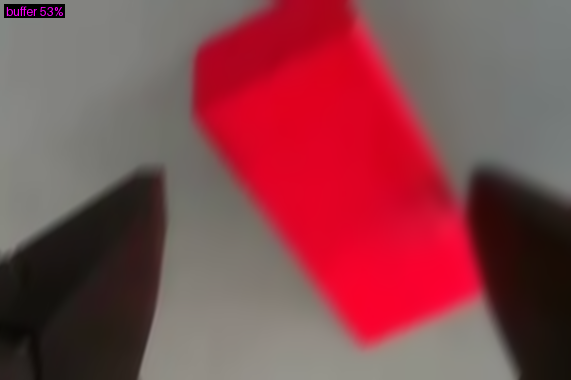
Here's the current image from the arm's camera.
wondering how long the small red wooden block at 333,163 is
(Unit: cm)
6.3 centimeters.
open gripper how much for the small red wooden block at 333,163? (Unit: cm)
2.9 centimeters.
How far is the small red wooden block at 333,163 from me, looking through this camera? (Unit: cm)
10.8 centimeters.
